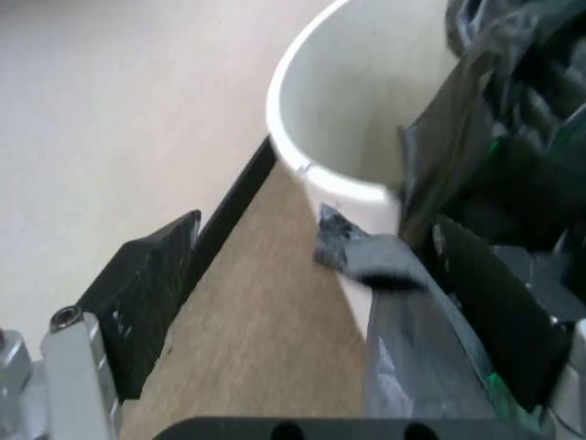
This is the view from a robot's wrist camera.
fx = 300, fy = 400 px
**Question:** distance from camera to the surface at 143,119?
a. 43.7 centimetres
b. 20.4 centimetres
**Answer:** a

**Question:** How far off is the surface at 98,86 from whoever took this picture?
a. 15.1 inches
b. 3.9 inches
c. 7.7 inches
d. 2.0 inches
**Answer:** a

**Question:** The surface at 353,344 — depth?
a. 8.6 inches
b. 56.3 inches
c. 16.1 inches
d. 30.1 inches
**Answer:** c

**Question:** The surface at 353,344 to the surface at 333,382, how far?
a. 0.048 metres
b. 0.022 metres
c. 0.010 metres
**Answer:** a

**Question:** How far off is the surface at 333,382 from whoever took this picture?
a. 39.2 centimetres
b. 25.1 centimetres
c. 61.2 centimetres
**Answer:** a

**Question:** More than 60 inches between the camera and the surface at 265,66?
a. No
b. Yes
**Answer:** a

